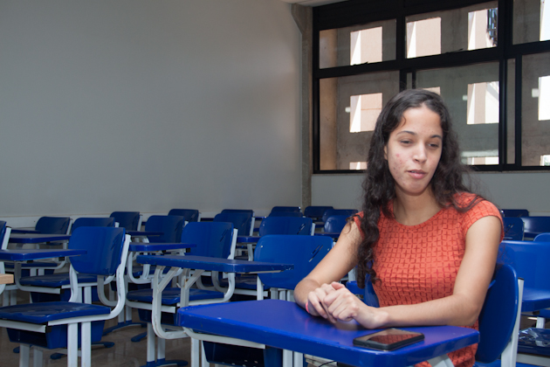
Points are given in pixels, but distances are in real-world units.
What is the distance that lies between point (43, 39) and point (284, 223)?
3159mm

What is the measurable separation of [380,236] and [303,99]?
7952 mm

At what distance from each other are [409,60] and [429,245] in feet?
24.8

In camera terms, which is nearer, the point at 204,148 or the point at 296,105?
the point at 204,148

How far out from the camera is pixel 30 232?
4562 millimetres

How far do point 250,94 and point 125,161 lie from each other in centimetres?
255

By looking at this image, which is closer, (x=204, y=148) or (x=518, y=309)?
(x=518, y=309)

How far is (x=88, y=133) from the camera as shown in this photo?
5750 mm

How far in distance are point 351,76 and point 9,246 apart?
235 inches

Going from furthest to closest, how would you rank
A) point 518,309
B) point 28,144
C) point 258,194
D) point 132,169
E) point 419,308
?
point 258,194
point 132,169
point 28,144
point 518,309
point 419,308

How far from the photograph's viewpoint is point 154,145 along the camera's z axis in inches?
255

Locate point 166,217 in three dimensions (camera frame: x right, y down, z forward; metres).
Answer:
(-0.96, 0.30, 4.71)

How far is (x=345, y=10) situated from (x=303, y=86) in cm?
145

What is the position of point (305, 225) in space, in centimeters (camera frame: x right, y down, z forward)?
(24, 33, 425)

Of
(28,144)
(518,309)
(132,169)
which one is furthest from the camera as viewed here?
(132,169)

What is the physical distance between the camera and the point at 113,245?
113 inches

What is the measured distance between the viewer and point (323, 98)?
366 inches

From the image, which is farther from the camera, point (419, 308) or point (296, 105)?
point (296, 105)

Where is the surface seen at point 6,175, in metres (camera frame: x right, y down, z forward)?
(-2.53, -0.08, 5.04)

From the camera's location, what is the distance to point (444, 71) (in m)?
8.21

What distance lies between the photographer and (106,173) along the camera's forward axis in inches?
233

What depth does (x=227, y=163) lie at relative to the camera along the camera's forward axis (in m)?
7.52

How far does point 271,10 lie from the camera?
8.52 metres
